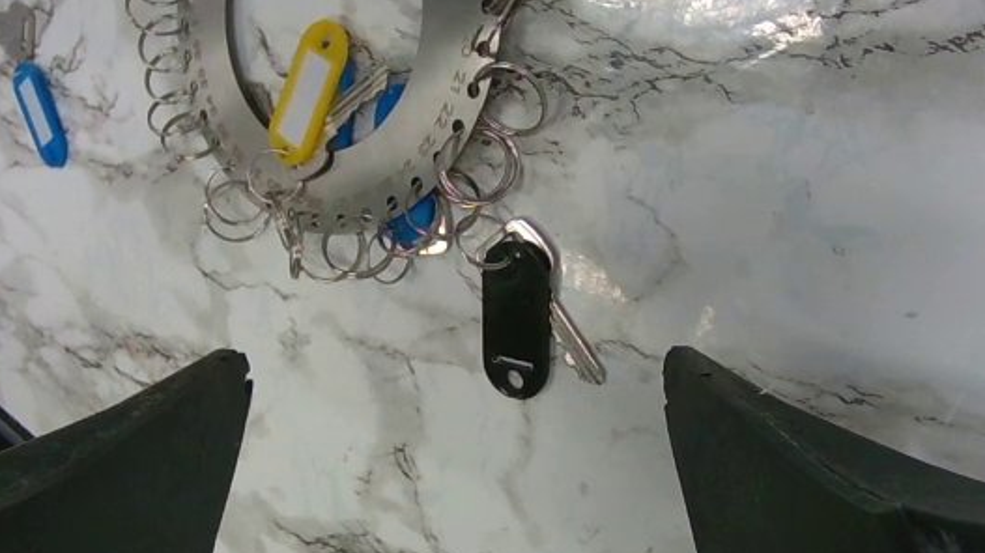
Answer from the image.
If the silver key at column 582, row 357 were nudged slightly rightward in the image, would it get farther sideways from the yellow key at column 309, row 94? yes
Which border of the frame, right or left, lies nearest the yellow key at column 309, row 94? left
